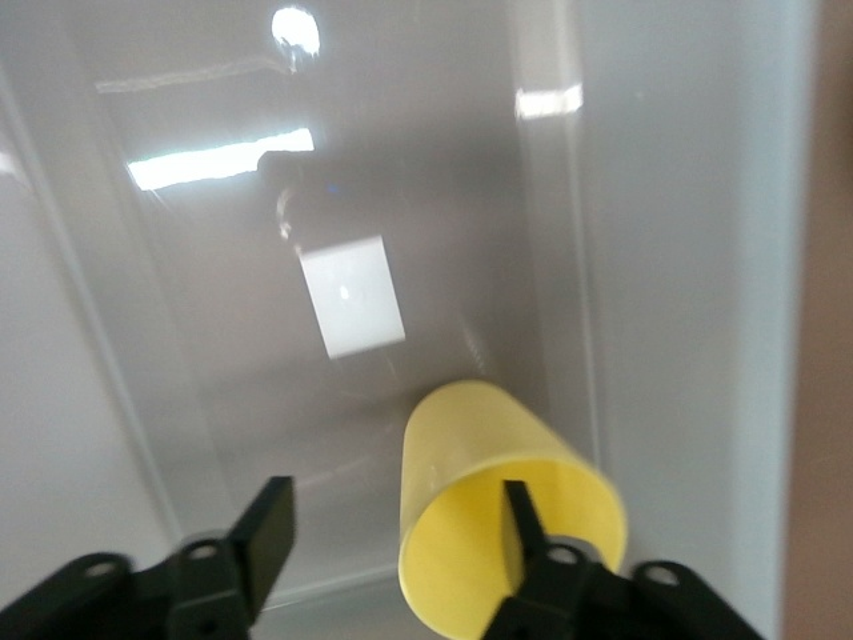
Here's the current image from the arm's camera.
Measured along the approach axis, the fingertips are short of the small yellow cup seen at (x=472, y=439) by 0.011 meters.
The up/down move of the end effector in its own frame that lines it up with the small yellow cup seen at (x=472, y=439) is 0.023 meters up.
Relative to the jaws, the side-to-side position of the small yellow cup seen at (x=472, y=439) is 0.024 meters to the right.
